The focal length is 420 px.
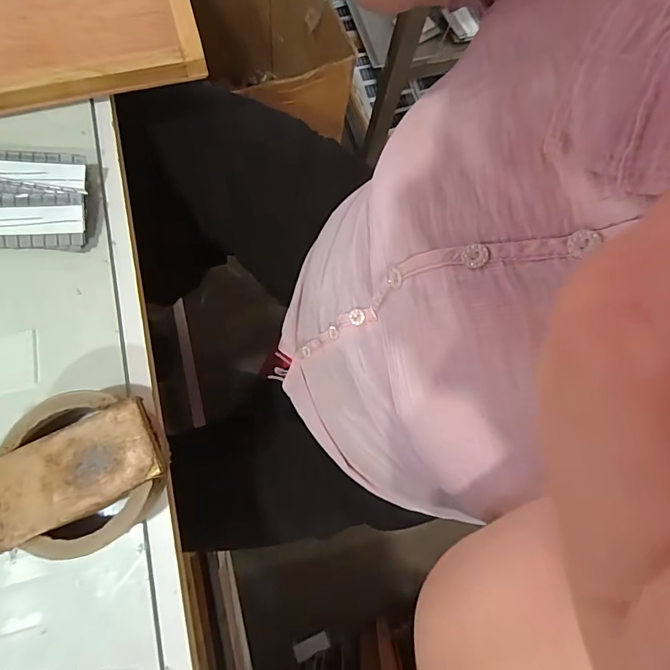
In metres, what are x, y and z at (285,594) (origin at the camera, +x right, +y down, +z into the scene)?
(-0.119, 0.600, 1.006)

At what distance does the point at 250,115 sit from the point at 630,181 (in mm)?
377

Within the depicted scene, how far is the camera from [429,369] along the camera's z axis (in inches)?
8.89

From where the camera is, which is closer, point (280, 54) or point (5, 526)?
point (5, 526)

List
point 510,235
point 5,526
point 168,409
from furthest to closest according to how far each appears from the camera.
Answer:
point 168,409 > point 5,526 > point 510,235

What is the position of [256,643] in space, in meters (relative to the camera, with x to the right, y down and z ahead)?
(-0.171, 0.656, 0.927)

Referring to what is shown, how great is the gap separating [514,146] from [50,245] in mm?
330

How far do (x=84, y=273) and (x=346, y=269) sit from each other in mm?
210

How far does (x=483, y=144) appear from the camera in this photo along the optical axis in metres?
0.198

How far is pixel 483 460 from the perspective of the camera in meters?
0.213

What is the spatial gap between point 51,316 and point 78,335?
0.026 metres

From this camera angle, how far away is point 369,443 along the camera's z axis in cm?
37.6

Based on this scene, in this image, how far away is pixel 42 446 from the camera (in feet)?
0.809

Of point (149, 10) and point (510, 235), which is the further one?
point (149, 10)

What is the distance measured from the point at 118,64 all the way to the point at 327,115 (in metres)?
0.500

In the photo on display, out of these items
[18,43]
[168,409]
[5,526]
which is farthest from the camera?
[168,409]

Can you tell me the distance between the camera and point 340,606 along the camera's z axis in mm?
1000

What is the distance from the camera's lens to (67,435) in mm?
249

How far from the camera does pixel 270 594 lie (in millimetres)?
1004

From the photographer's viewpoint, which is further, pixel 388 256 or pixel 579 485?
pixel 388 256

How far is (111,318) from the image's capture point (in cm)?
31.0

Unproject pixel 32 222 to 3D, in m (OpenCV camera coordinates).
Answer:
(-0.237, -0.089, 0.304)

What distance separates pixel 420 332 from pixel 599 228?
0.299 ft
